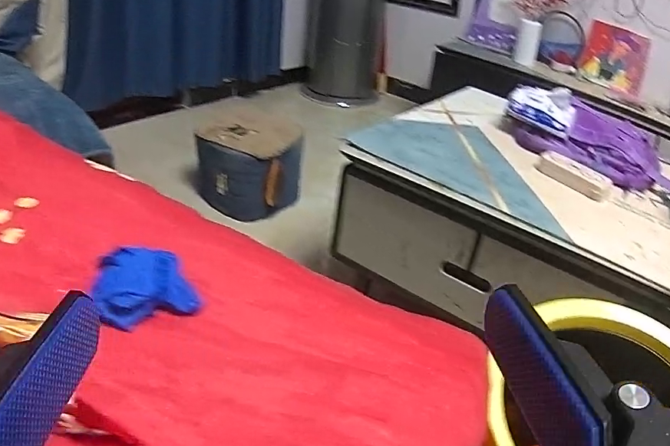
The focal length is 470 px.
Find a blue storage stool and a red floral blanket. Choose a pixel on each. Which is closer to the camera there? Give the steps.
Blue storage stool: at (249, 168), depth ≈ 133.6 cm
Red floral blanket: at (249, 408), depth ≈ 21.8 cm
Comparison: 21.8 < 133.6
Closer to the camera: red floral blanket
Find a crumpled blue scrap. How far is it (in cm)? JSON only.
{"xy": [146, 286], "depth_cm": 27.4}
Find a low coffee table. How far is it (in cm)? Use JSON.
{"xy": [579, 240], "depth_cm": 65.2}
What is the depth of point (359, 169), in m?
0.899
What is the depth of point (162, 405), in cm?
21.5
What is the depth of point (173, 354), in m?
0.249
